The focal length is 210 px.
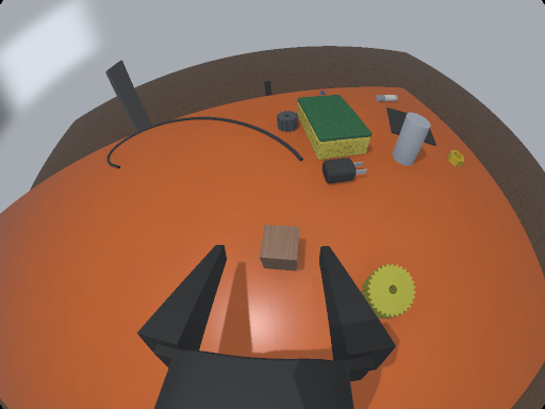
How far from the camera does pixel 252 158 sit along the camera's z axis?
0.28 m

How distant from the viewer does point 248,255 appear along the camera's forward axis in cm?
20.1

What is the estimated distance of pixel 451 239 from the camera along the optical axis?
182 millimetres

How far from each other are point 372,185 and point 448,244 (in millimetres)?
121

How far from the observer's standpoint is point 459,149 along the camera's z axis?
265 mm

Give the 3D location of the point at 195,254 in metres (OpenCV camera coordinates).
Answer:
(-0.081, 0.052, 0.206)

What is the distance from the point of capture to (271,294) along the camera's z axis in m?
0.18

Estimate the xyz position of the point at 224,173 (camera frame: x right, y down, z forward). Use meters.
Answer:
(-0.063, -0.041, 0.268)

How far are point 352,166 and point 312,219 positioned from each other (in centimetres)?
7.8

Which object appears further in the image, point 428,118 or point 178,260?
point 428,118

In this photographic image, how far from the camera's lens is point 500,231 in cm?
17.1

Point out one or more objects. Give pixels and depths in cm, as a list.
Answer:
- sponge [332, 127]: 24.8 cm
- cube [280, 247]: 17.0 cm
- nut [455, 160]: 23.8 cm
- cylinder [411, 138]: 21.6 cm
- gear [381, 292]: 14.7 cm
- plug [341, 170]: 22.5 cm

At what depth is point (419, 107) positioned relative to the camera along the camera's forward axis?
1.134ft

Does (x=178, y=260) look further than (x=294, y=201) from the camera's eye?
No

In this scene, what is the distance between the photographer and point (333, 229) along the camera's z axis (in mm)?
208

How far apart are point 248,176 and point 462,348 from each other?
12.66 inches

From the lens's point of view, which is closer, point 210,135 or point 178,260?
point 178,260

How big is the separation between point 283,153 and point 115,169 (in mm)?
304
